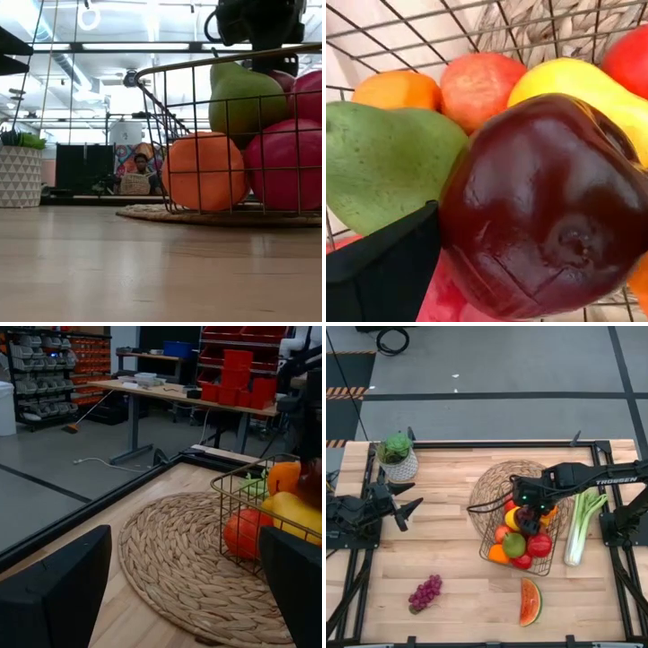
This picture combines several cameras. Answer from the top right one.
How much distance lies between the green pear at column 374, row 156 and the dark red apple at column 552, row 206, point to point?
77 mm
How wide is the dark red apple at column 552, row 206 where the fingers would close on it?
70 mm
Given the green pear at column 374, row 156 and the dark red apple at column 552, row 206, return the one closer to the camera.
the dark red apple
